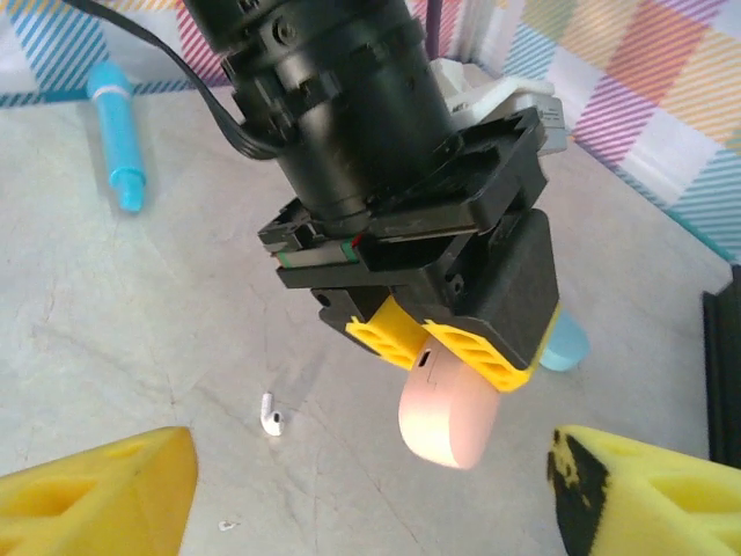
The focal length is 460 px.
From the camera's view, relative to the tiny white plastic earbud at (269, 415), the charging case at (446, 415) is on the right.
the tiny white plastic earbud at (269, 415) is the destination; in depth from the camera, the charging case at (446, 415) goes farther
